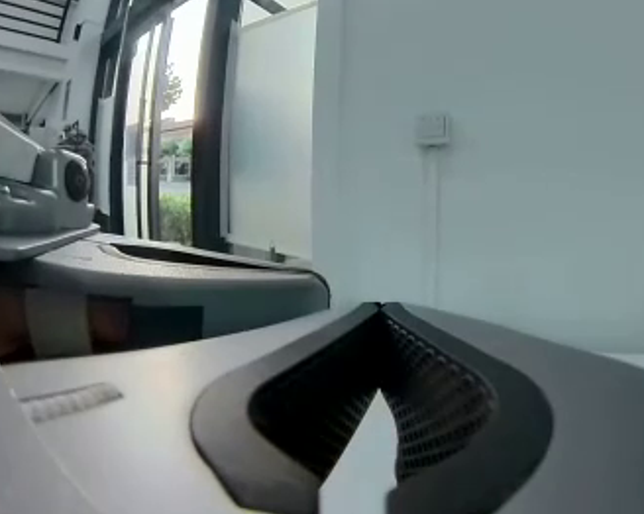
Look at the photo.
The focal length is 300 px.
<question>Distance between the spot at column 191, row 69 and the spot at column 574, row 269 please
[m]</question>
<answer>about 2.25 m</answer>
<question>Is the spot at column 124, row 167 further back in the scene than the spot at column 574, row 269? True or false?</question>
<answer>true</answer>
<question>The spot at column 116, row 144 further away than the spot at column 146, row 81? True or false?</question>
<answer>true</answer>
